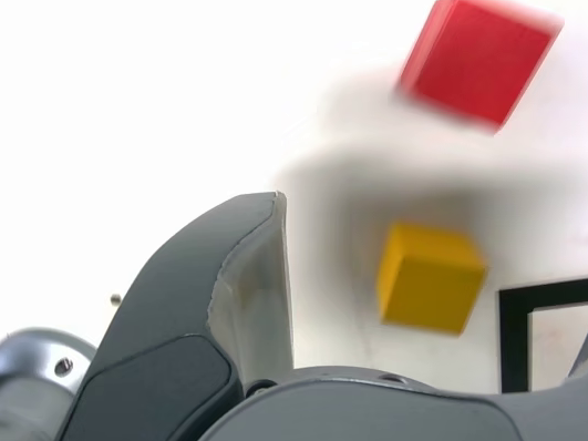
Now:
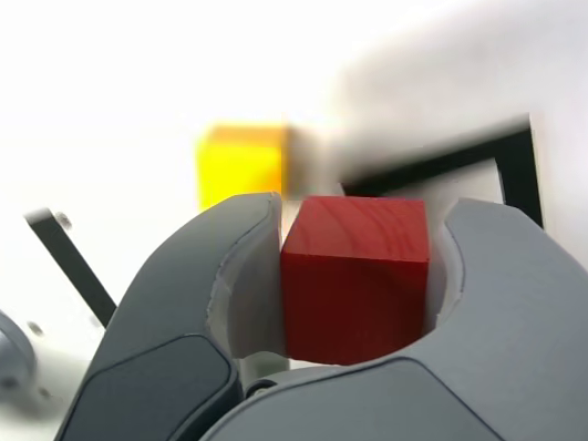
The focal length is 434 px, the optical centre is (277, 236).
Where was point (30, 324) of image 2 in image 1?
hidden
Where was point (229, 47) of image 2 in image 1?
[429, 160]
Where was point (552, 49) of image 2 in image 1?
out of view
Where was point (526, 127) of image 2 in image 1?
out of view
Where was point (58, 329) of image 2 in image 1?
hidden
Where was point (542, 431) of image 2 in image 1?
out of view
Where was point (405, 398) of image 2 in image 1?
on the gripper
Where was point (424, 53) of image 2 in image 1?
out of view
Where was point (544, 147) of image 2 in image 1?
out of view
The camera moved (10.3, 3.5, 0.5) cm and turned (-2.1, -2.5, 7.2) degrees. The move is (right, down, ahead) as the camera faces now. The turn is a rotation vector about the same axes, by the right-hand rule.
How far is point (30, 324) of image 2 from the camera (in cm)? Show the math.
Match in image 1: hidden, so can't triangulate
Depth by eye ≈ 31.2 cm
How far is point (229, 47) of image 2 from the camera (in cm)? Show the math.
Match in image 1: (429, 160)
Lens distortion: small
Corrected for the turn = (429, 160) rotated by (2.1, 2.5, -7.2) degrees = (440, 122)
Parallax in x = 440 − 229 = 211 px
Pixels from centre = 440 − 277 = 163 px
Depth = (focal length × move right − pixels from centre × move ahead) / parallax = (434 × 10.3 − 163 × 0.5) / 211 = (4470.2 − 81.5) / 211 = 4388.7 / 211 = 20.8 cm
